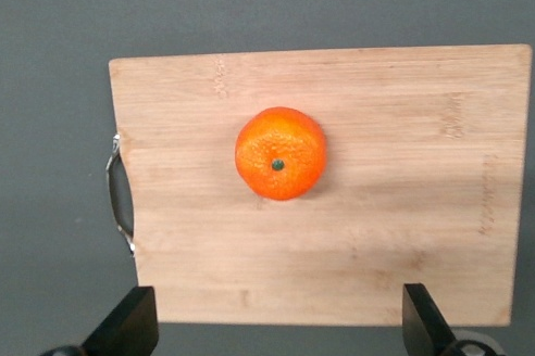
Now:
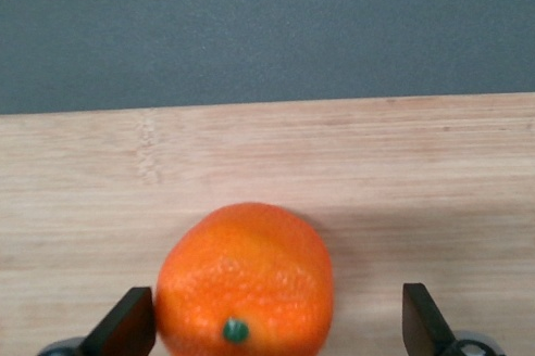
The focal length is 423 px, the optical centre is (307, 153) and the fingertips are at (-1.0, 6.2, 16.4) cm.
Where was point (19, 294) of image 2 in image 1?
[146, 162]
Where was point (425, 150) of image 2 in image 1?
[379, 79]
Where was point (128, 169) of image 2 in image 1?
[209, 89]
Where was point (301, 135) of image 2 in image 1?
[309, 69]
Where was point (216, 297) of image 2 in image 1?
[268, 148]
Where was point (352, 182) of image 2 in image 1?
[338, 97]
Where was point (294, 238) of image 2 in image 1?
[306, 123]
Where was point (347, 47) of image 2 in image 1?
[336, 17]
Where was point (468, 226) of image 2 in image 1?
[402, 122]
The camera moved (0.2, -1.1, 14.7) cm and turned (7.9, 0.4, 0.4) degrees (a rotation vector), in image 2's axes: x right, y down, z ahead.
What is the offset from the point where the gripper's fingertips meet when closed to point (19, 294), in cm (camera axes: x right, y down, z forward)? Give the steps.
Same point in image 1: (146, 162)
Lens distortion: small
Corrected for the turn = (146, 162) rotated by (-7.9, -0.4, -0.4) degrees = (141, 222)
Parallax in x = 141 - 19 = 122 px
Pixels from centre = 141 - 307 = -166 px
Depth = (focal length * move right - pixels from centre * move ahead) / parallax = (423 * 0.2 - (-166) * 14.7) / 122 = (84.6 - (-2440.2)) / 122 = 2524.8 / 122 = 20.7 cm
Right of the camera ≈ -14.3 cm
Down from the camera ≈ 7.0 cm
Offset = (right, down, depth) - fingertips = (-14.3, 7.0, 20.7) - (-1.0, 6.2, 16.4) = (-13.3, 0.8, 4.3) cm
Would the fingertips close on that exact spot? no
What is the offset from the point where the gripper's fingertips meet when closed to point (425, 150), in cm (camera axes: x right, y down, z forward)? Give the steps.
Same point in image 1: (379, 79)
Lens distortion: small
Corrected for the turn = (379, 79) rotated by (-7.9, -0.4, -0.4) degrees = (375, 138)
Parallax in x = 375 - 425 = -50 px
Pixels from centre = 375 - 307 = 68 px
Depth = (focal length * move right - pixels from centre * move ahead) / parallax = (423 * 0.2 - 68 * 14.7) / (-50) = (84.6 - 999.6) / (-50) = -915 / (-50) = 18.3 cm
Right of the camera = (x - centre x) * depth / focal length = (425 - 307) * 18.3 / 423 = 5.1 cm
Down from the camera = (y - centre y) * depth / focal length = (150 - 153) * 18.3 / 423 = -0.1 cm
Offset = (right, down, depth) - fingertips = (5.1, -0.1, 18.3) - (-1.0, 6.2, 16.4) = (6.1, -6.3, 1.9) cm
Would the fingertips close on that exact spot? no
